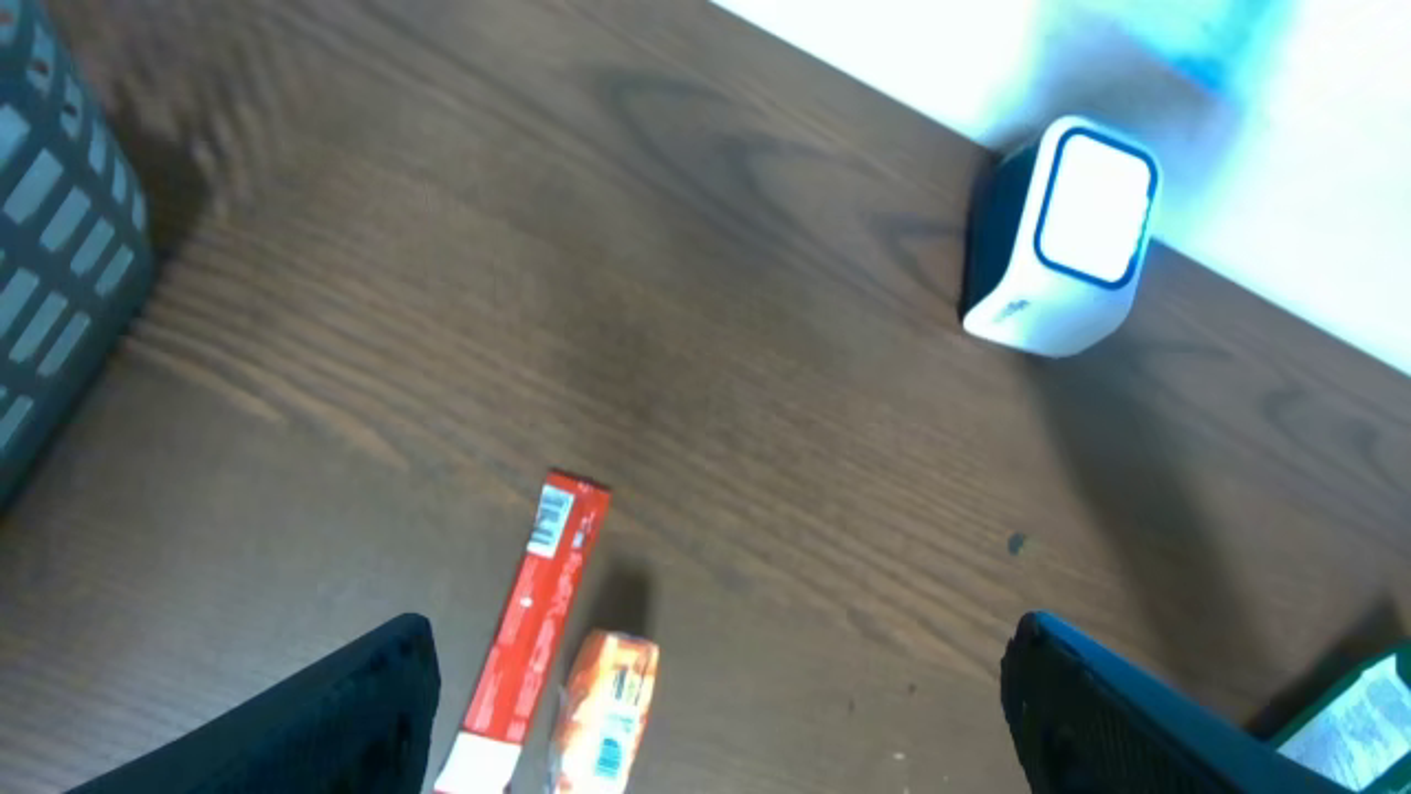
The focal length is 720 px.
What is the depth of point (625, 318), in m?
0.40
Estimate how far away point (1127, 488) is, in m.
0.47
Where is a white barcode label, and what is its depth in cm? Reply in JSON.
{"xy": [556, 499], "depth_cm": 35.4}
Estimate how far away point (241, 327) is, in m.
0.34
